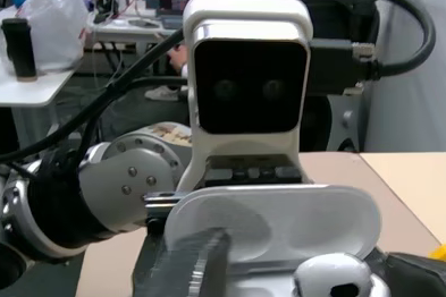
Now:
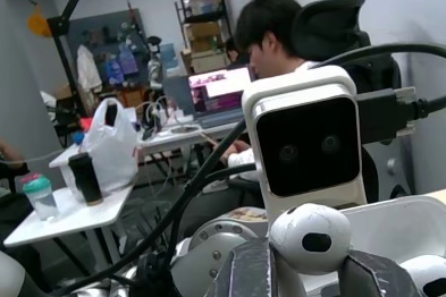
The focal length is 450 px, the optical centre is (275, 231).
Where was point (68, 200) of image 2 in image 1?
out of view
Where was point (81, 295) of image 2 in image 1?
out of view
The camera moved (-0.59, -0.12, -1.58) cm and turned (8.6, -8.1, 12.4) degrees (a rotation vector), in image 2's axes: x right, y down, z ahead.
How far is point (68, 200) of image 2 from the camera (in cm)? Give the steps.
Same point in image 1: out of view, so can't triangulate
Depth by eye ~ 146.0 cm
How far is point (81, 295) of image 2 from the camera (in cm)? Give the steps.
Same point in image 1: out of view, so can't triangulate
Depth by eye ~ 31.4 cm
